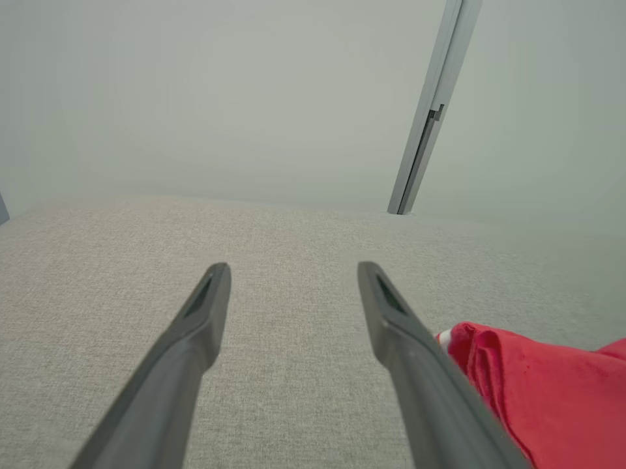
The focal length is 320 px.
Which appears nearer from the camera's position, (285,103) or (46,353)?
(46,353)

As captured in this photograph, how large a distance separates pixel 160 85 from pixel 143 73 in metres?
0.03

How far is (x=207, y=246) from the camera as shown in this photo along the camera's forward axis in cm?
35.2

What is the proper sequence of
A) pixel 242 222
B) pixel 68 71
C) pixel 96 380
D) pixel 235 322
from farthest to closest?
pixel 68 71 > pixel 242 222 > pixel 235 322 > pixel 96 380

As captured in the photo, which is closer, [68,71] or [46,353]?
[46,353]

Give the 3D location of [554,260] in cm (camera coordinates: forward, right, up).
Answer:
(42.4, 31.4, -3.5)

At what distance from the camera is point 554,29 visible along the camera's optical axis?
614mm

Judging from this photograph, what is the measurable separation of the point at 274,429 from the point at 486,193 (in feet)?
2.55

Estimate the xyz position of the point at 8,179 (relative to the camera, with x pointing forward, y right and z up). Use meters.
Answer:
(0.658, -0.674, 0.122)

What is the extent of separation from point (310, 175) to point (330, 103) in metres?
0.16

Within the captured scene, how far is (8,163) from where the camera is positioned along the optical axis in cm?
63.8

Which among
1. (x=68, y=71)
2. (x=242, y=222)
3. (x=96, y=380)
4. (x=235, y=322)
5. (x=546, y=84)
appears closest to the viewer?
(x=96, y=380)

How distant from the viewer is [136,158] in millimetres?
667

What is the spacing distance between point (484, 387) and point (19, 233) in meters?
0.47

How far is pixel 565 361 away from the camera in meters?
0.22

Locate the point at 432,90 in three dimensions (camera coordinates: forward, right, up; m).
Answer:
(0.659, 0.245, 0.298)

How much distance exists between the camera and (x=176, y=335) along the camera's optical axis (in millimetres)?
72

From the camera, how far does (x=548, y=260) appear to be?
42.1 centimetres

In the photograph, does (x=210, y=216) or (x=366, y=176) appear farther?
(x=366, y=176)

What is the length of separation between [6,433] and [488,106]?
84.9 centimetres

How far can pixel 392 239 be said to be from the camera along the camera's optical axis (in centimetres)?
41.2

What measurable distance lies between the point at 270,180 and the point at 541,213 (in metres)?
0.69

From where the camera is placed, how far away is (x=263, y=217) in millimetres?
433
